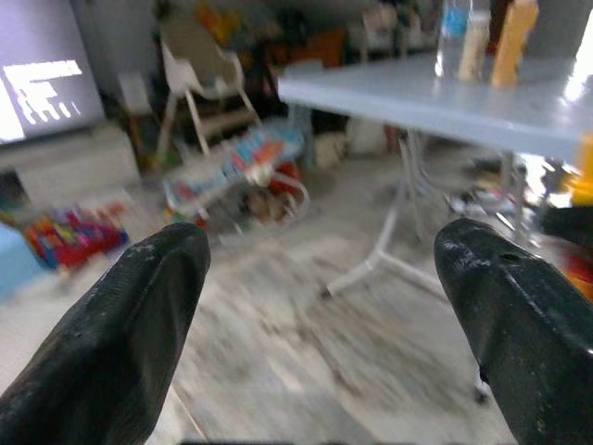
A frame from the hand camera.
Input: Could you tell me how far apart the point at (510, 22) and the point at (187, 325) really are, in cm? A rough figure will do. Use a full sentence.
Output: The point at (510, 22) and the point at (187, 325) are 97 centimetres apart.
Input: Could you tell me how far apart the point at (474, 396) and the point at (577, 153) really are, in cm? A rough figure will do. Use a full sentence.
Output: The point at (474, 396) and the point at (577, 153) are 69 centimetres apart.
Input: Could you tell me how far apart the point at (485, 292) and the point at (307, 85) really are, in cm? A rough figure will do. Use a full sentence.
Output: The point at (485, 292) and the point at (307, 85) are 94 centimetres apart.
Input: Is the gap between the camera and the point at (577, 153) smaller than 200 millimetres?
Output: no
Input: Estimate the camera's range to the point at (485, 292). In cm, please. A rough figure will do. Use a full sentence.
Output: The point at (485, 292) sits 8 centimetres from the camera.
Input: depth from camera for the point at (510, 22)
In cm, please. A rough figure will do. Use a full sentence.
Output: The point at (510, 22) lies at roughly 80 centimetres from the camera.
